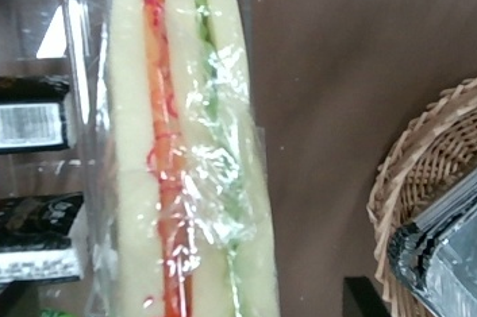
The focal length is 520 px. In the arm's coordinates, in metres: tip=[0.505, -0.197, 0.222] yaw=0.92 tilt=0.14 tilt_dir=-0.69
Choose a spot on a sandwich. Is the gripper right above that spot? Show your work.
Sandwich: pixel (185, 197)
Going straight down, the gripper lands at: (196, 283)
Gap right in the picture ≈ -0.003 m
Gap up in the picture ≈ 0.024 m
Picture right, in the arm's axes = (cos(yaw), sin(yaw)) = (cos(0.92), sin(0.92)) = (0.606, 0.796)
Picture up, in the arm's axes = (-sin(yaw), cos(yaw)) = (-0.796, 0.606)
Move = gap right × picture right + gap up × picture up = -0.003 × (0.606, 0.796) + 0.024 × (-0.796, 0.606) = (-0.021, 0.012) m
Target = tip + move = (0.505, -0.197) + (-0.021, 0.012) = (0.484, -0.185) m
Length of the move = √((-0.021)² + 0.012²) = 0.024 m
Lined up (within 0.02 m)? 0.024 ≥ 0.02, so no
